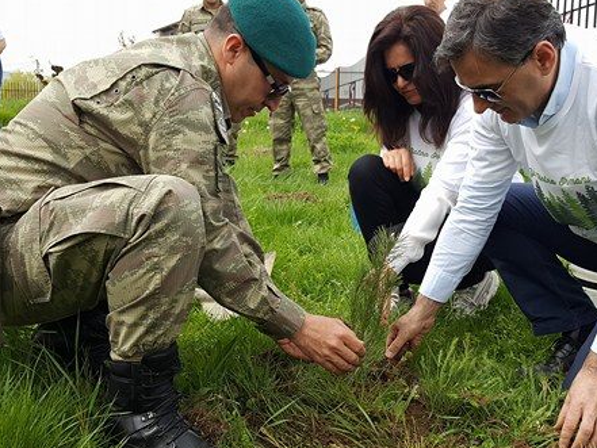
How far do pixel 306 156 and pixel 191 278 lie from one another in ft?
23.6

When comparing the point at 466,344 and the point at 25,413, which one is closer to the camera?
the point at 25,413

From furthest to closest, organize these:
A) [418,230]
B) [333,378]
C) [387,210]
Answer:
[387,210]
[418,230]
[333,378]

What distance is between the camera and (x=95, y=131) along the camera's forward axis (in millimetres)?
1939

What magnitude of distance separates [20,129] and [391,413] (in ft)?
4.01

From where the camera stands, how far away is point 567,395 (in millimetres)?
1927

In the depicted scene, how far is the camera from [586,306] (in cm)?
255

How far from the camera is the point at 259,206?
16.3 ft

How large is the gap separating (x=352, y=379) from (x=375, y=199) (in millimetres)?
1270

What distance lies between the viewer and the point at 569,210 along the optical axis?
2.19 metres

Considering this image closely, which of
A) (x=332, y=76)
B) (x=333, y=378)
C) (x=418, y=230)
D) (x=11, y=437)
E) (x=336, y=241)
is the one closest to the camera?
(x=11, y=437)

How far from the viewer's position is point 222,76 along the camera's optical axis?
2014mm

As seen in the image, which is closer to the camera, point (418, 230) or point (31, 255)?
point (31, 255)

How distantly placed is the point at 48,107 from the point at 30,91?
18.9m

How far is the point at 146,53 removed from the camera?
6.32ft

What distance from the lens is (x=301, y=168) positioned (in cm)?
770

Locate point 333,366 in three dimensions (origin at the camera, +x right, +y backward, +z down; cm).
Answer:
(9, -202, 38)

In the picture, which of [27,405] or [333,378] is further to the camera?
[333,378]

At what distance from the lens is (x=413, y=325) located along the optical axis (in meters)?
2.32

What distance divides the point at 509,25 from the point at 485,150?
657 mm

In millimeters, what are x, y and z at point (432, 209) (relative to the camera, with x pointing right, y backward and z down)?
(490, -2740, -54)

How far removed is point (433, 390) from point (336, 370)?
309mm

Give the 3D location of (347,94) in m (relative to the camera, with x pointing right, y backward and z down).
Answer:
(2.17, -33.44, -5.76)
